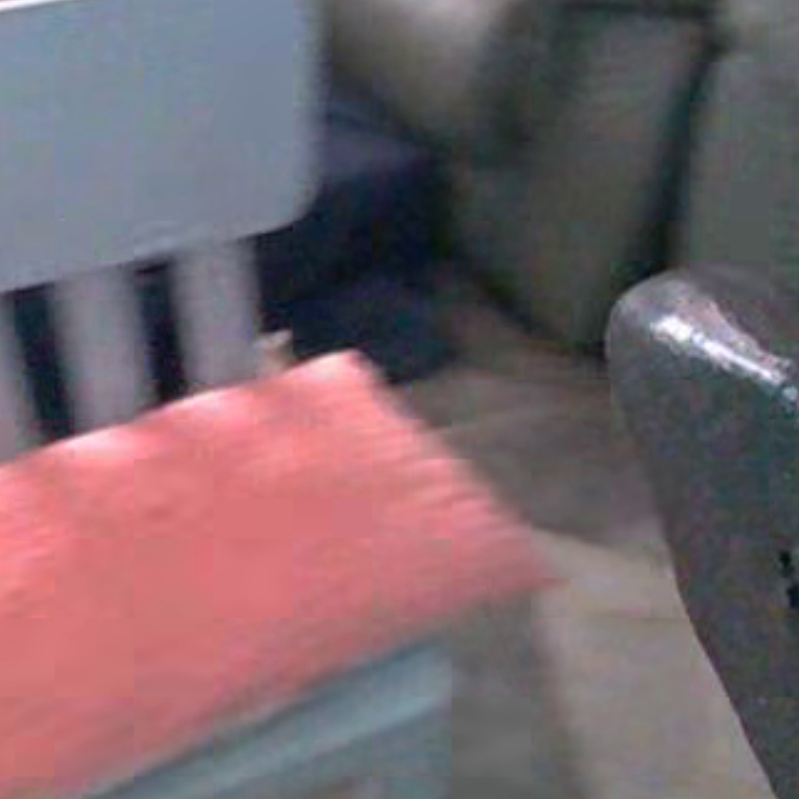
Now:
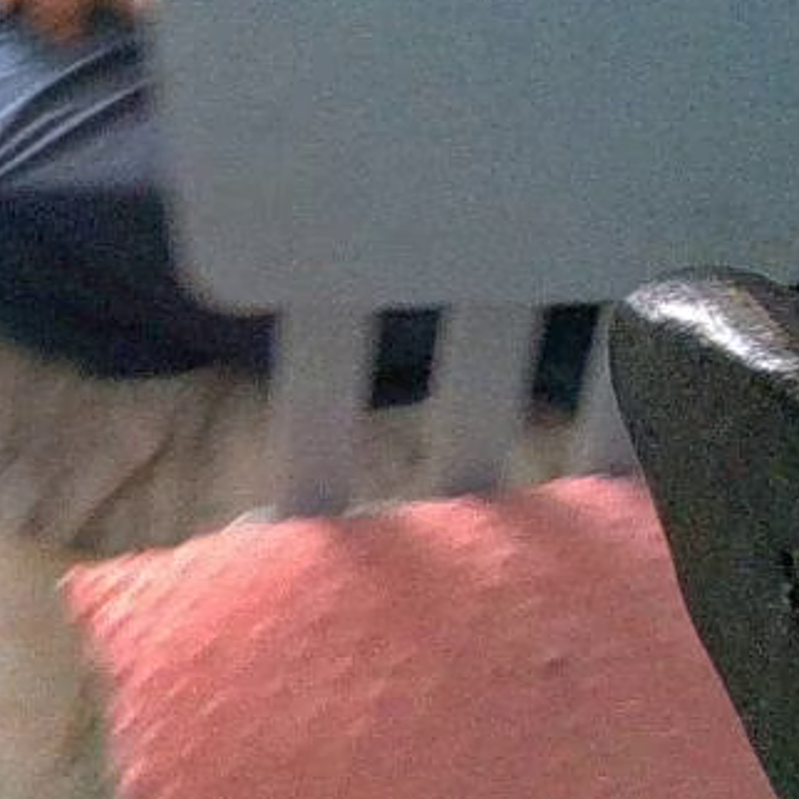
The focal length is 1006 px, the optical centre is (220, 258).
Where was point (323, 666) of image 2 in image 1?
[0, 549]
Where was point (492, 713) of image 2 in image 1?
[124, 547]
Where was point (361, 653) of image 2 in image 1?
[28, 534]
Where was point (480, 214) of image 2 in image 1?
[55, 209]
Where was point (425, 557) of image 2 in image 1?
[78, 465]
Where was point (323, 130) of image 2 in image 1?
out of view
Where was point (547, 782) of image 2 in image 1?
[164, 580]
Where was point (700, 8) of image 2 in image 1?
[158, 40]
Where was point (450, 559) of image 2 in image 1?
[96, 462]
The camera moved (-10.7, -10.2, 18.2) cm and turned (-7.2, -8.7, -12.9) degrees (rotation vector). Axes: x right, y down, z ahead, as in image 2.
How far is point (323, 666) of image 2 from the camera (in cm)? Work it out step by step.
Same point in image 1: (0, 549)
Lens distortion: small
Corrected for the turn = (0, 549) rotated by (7.2, 8.7, 12.9) degrees = (116, 375)
Disparity in y = 375 - 666 = -291 px
Pixels from centre = 375 - 258 = 117 px
Depth = (focal length × move down - pixels from centre × move ahead) / disparity = (1006 × (-10.2) - 117 × 18.2) / (-291) = (-10261.2 - 2129.4) / (-291) = -12390.6 / (-291) = 42.6 cm
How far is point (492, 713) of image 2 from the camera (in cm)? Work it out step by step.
Same point in image 1: (124, 547)
Lens distortion: small
Corrected for the turn = (124, 547) rotated by (7.2, 8.7, 12.9) degrees = (230, 403)
Disparity in y = 403 - 713 = -310 px
Pixels from centre = 403 - 258 = 145 px
Depth = (focal length × move down - pixels from centre × move ahead) / disparity = (1006 × (-10.2) - 145 × 18.2) / (-310) = (-10261.2 - 2639) / (-310) = -12900.2 / (-310) = 41.6 cm
